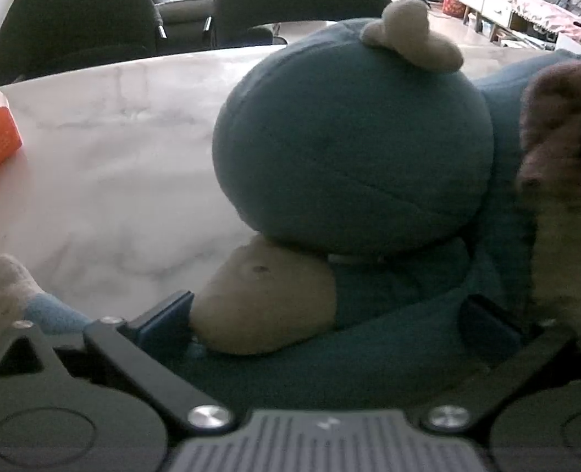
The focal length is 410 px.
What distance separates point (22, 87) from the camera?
0.346m

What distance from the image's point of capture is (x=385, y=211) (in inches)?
5.22

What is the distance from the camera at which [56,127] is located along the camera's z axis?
28.1 cm

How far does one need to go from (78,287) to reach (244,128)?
0.373 ft

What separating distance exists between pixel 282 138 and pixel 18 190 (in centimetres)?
20.3

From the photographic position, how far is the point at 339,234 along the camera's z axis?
0.454 ft

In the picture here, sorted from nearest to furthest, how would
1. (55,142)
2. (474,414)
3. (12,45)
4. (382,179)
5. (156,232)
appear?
(474,414), (382,179), (156,232), (55,142), (12,45)

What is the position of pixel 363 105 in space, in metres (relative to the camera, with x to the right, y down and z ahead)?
(0.023, -0.041, 0.124)

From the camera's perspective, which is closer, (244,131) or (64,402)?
(64,402)

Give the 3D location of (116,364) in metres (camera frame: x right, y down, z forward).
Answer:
(-0.036, 0.027, 0.076)

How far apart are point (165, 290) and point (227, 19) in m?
0.900

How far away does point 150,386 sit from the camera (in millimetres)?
72

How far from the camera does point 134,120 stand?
0.284 meters

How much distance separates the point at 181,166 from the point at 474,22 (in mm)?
3473

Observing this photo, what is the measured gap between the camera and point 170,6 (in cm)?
98.7

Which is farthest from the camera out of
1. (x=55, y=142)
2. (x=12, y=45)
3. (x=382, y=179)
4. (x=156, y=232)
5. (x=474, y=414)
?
(x=12, y=45)

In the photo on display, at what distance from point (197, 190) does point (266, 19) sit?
2.859 ft

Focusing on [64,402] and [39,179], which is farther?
[39,179]

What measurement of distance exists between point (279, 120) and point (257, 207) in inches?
1.25

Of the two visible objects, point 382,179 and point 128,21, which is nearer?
point 382,179

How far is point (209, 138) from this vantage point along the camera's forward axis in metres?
0.264

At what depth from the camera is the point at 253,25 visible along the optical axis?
927 millimetres

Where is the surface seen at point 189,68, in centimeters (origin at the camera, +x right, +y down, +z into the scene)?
(-9.7, -15.4, 35.3)
